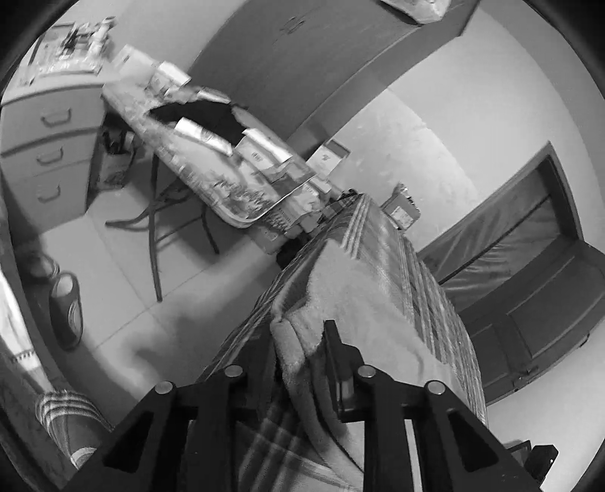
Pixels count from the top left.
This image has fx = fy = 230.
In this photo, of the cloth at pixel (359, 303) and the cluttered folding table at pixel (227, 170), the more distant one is the cluttered folding table.
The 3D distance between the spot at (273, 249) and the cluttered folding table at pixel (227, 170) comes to 87 centimeters.
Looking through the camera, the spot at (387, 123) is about 117 centimeters away.
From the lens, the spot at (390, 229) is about 60 centimeters away.
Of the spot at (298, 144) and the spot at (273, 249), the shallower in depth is the spot at (298, 144).
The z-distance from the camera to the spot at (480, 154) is 100 centimeters.
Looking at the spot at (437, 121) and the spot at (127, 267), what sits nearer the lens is the spot at (127, 267).
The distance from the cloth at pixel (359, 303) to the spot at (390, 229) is 47 centimeters.
